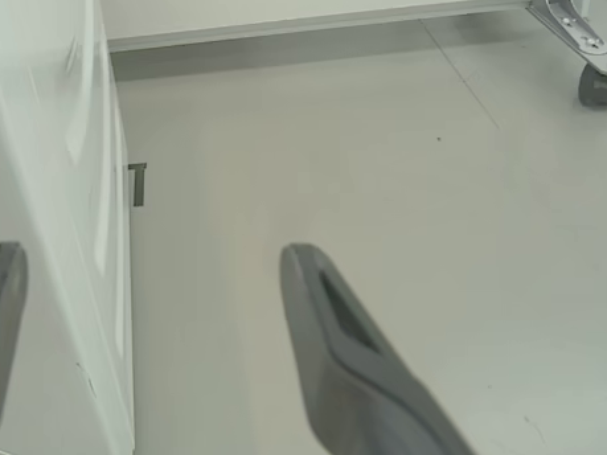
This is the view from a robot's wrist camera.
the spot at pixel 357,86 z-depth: 87.9 cm
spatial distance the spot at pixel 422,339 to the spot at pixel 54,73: 37.5 cm
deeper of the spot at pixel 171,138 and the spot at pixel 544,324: the spot at pixel 171,138
